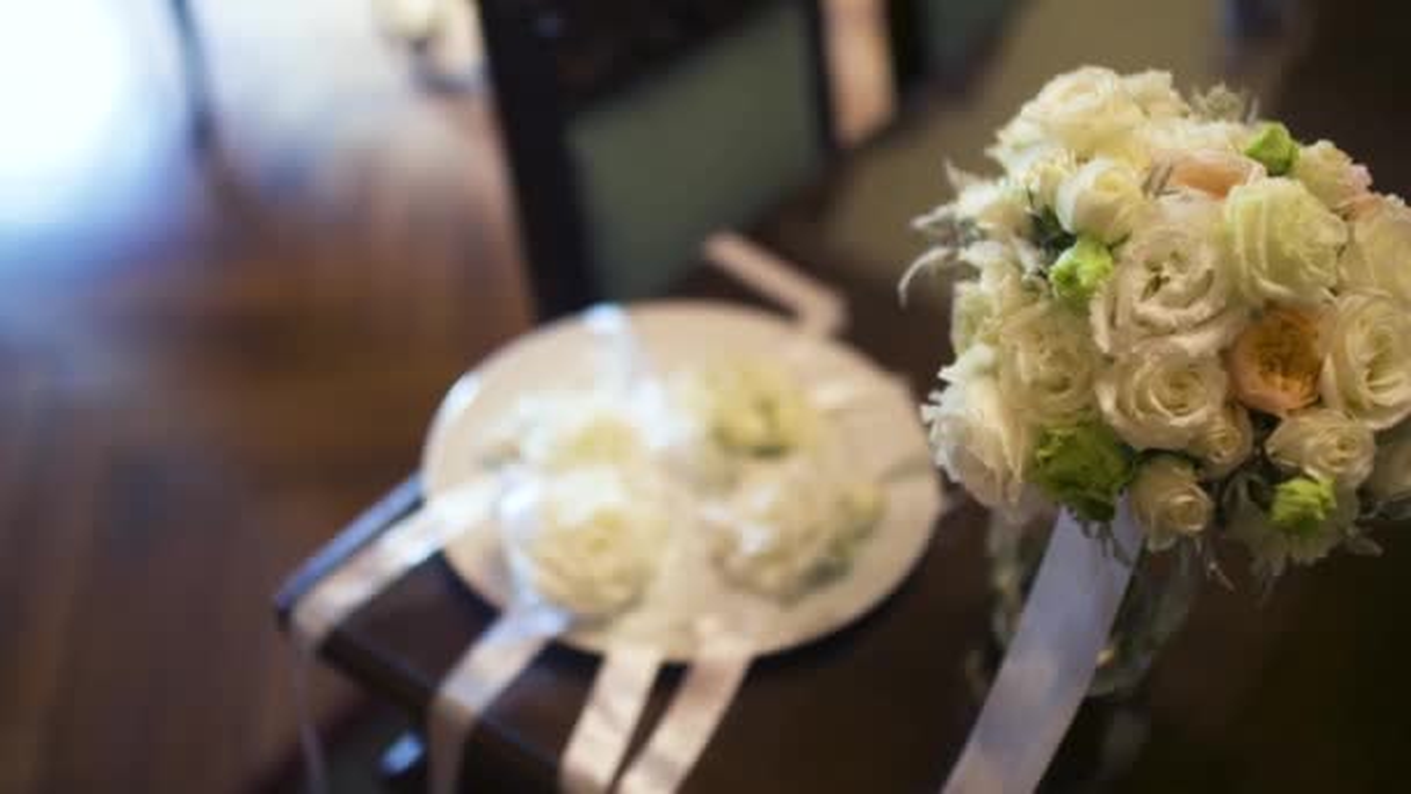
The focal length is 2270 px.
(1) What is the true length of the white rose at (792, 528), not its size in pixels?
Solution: 0.3 feet
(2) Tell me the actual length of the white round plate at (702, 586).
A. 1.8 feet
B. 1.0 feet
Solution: B. 1.0 feet
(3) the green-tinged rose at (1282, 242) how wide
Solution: 0.2 feet
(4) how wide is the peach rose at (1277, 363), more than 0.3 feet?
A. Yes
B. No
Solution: B. No
